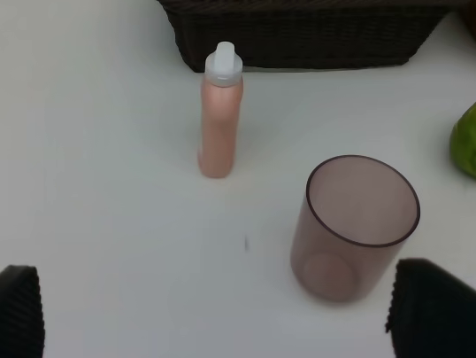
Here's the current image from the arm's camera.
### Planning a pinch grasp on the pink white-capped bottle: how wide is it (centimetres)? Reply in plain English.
Roughly 3.0 cm.

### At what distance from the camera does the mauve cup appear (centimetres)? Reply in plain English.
Around 40.1 cm.

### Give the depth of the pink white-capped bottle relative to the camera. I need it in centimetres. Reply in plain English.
It's 41.0 cm away.

